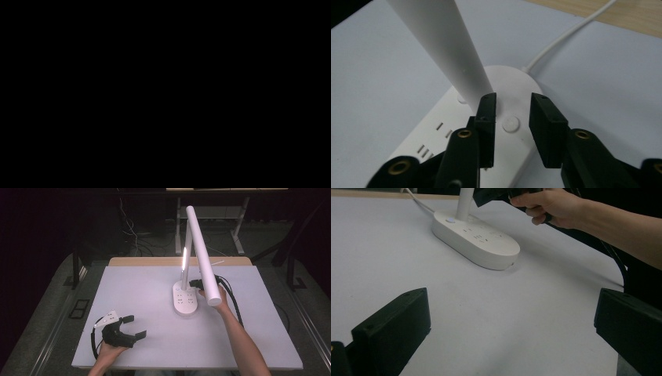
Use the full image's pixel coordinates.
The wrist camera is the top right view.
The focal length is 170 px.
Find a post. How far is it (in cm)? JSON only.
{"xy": [448, 50], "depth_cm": 7.7}
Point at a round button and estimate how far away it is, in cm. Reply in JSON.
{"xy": [511, 123], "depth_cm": 13.8}
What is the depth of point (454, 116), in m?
0.155
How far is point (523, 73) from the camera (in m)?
0.163
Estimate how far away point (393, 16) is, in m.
0.328
